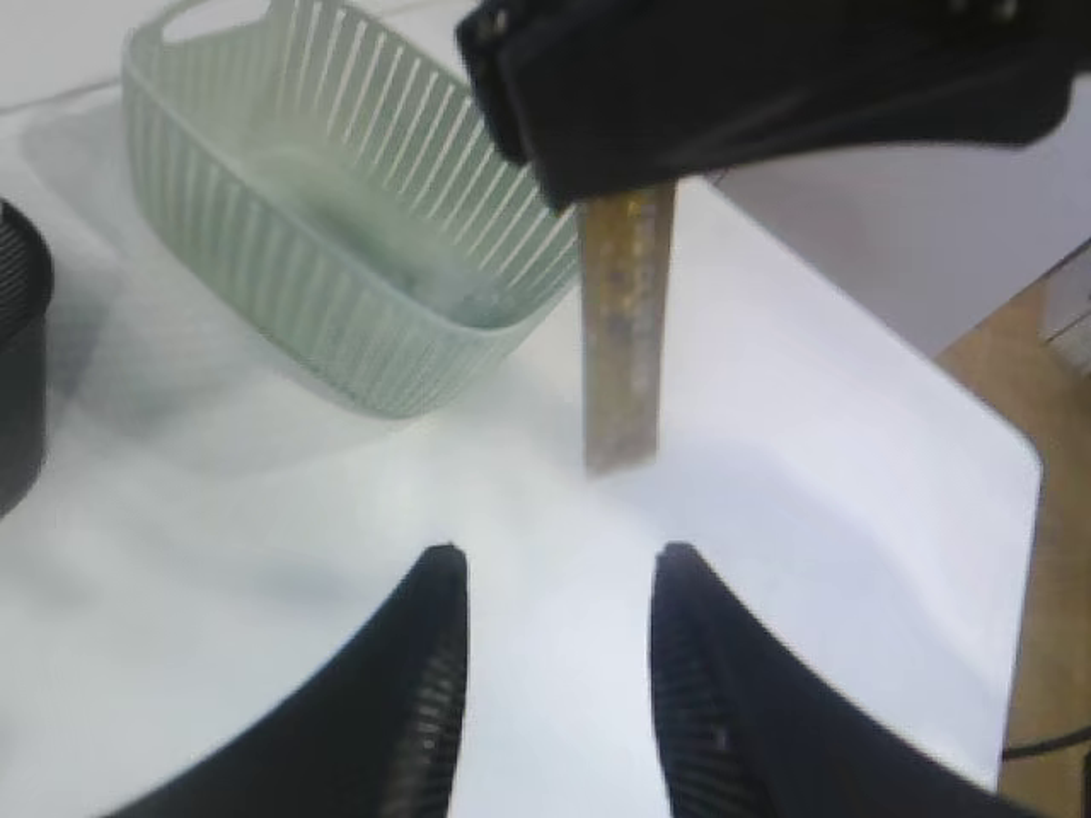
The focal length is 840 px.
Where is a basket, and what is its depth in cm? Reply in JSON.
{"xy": [324, 290], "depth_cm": 35.0}
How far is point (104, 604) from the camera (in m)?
0.307
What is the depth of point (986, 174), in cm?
95.1
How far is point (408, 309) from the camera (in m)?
0.332
